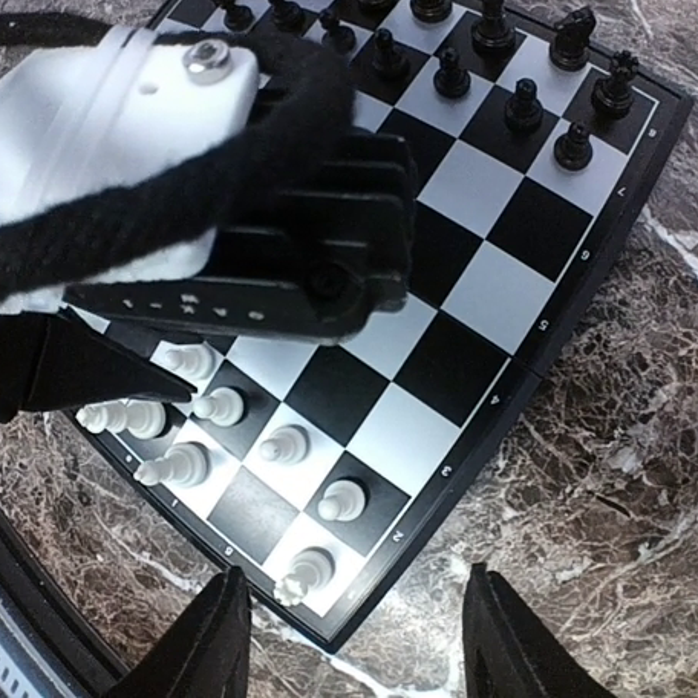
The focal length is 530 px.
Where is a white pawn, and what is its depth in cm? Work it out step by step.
Location: (343, 502)
Opposite edges: (322, 500), (365, 500)
Size in pixels = 365 - 322 = 43 px
True size ≈ 1.6 cm
Distance = focal length * true size / size in pixels = 530 * 1.6 / 43 = 19.7 cm
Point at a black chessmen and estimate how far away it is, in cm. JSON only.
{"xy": [571, 43], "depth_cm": 17.9}
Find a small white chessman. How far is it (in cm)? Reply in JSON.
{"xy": [309, 574], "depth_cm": 18.6}
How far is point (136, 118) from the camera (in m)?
0.063
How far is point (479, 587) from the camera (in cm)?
8.7
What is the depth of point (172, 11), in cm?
25.3
